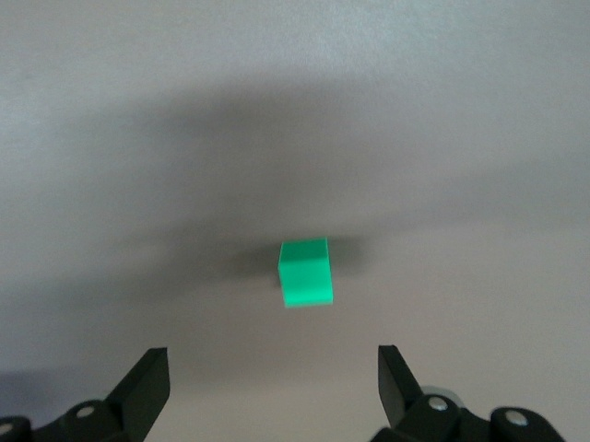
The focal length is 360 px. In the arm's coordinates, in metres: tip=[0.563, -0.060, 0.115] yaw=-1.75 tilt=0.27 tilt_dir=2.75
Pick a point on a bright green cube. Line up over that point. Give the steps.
Bright green cube: pixel (304, 260)
Going straight down, the gripper lands at: (286, 265)
Error right in the image ≈ 0.012 m
Error up in the image ≈ 0.003 m
Image right, in the arm's axes = (cos(yaw), sin(yaw)) = (cos(-1.75), sin(-1.75)) = (-0.178, -0.984)
Image up, in the arm's axes = (-sin(yaw), cos(yaw)) = (0.984, -0.178)
Move = error right · image right + error up · image up = 0.012 · (-0.178, -0.984) + 0.003 · (0.984, -0.178) = (0.001, -0.012) m
New position = tip + move = (0.563, -0.060) + (0.001, -0.012) = (0.564, -0.072) m
Length of the move = √(0.001² + (-0.012)²) = 0.012 m
Lined up already (within 0.02 m)? 0.012 < 0.02, so yes
